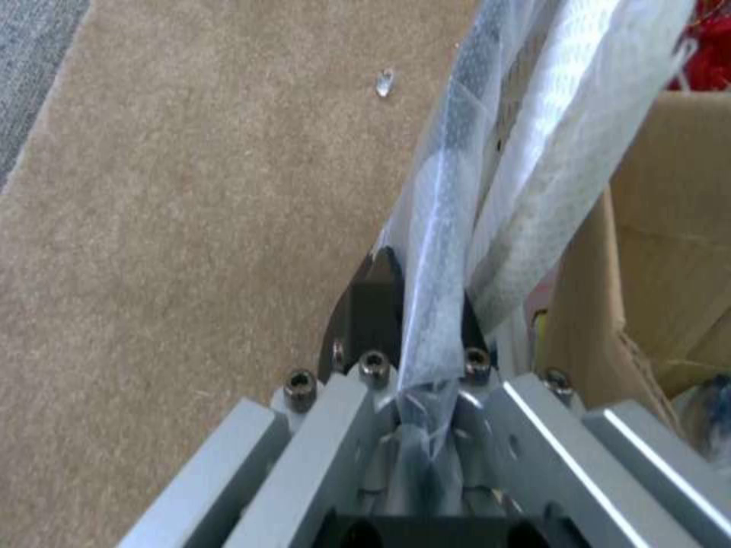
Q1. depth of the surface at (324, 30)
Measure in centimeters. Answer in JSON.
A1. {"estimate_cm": 53.4}

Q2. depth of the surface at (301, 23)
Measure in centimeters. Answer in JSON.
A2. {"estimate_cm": 53.2}

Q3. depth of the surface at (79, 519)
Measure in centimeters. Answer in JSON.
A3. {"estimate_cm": 28.5}

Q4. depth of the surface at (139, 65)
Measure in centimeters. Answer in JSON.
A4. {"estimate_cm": 45.1}

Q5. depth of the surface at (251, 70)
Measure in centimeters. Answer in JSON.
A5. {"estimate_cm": 48.2}

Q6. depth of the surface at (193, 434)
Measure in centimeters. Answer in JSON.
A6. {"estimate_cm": 32.0}

